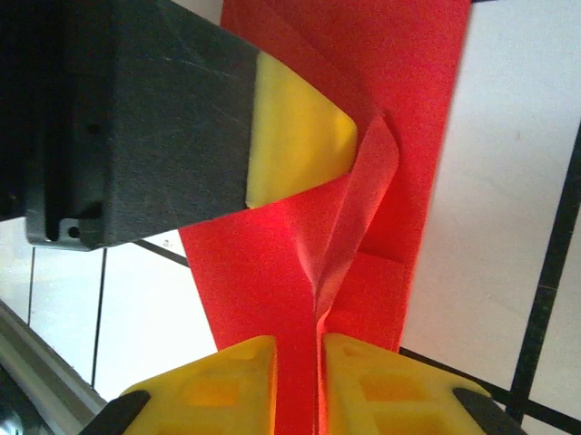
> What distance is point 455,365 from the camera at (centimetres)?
9.7 centimetres
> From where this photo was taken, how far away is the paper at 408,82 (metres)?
0.102 metres
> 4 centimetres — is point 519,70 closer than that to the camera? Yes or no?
No
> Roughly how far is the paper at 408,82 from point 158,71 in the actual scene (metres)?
0.068 metres
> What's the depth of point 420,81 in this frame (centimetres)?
10.0 centimetres
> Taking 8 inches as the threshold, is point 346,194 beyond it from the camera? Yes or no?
No
